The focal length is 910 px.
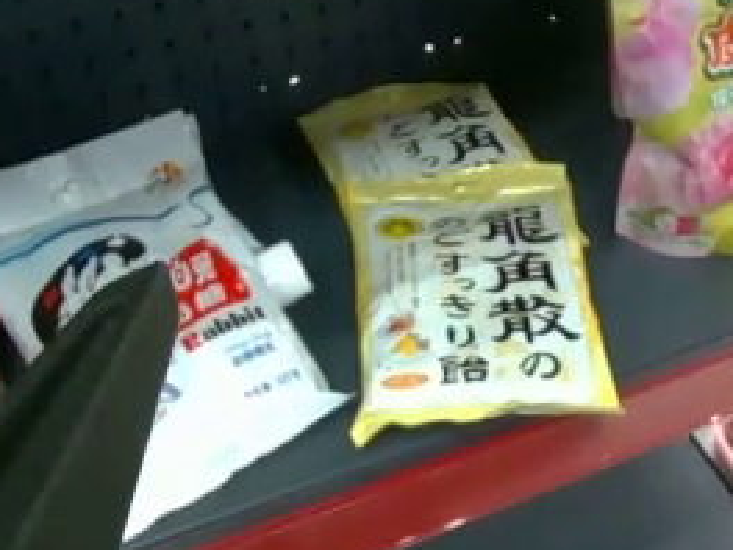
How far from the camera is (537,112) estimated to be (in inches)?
25.11

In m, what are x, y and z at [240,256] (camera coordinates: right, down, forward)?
(-0.065, -0.008, 0.494)

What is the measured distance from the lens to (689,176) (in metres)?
0.493

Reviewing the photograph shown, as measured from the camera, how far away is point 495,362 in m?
0.448

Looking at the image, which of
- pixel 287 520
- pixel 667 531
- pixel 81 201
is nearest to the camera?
pixel 287 520

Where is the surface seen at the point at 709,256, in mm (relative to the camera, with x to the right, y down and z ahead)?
(206, -10, 528)

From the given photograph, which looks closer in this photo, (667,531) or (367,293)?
(367,293)

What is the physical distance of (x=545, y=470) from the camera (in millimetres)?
456

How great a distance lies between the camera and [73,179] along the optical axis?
0.520m

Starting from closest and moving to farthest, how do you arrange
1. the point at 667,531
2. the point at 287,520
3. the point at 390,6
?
the point at 287,520
the point at 390,6
the point at 667,531

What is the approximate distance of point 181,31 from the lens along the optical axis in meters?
0.583

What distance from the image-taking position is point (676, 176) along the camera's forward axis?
1.632 feet

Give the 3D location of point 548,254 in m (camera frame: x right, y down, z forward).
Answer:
(0.102, -0.010, 0.501)

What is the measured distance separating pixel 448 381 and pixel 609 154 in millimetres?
243

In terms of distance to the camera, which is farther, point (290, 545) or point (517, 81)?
point (517, 81)

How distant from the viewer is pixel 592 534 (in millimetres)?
823

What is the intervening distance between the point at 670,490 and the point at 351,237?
489mm

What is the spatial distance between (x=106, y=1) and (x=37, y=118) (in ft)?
0.280

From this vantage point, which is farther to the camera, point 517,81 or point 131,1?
point 517,81

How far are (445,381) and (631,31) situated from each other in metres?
0.201

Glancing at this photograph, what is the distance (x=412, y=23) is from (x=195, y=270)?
25.5 cm

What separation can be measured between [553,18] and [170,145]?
297 millimetres

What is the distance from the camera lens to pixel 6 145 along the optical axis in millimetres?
589
